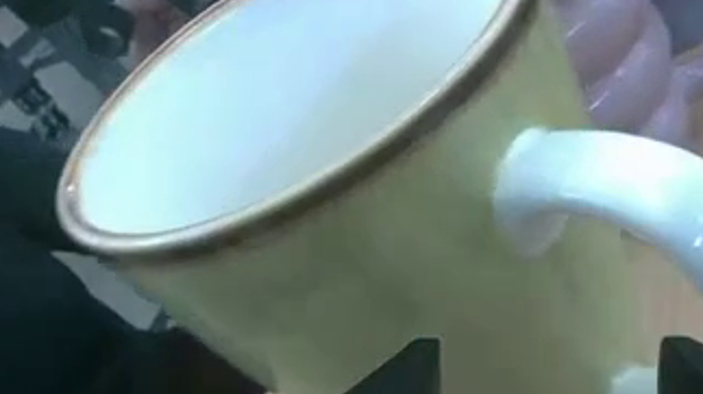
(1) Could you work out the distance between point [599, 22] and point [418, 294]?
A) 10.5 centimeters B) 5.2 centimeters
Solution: A
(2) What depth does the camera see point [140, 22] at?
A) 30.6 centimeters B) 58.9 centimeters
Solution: B
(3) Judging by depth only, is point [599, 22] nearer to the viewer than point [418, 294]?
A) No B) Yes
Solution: A
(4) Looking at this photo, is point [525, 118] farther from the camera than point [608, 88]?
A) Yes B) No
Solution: B
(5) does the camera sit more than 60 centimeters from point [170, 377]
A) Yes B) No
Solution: A
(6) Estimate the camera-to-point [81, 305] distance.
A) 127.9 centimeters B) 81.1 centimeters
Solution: B
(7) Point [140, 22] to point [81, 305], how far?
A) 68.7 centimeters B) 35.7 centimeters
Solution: B
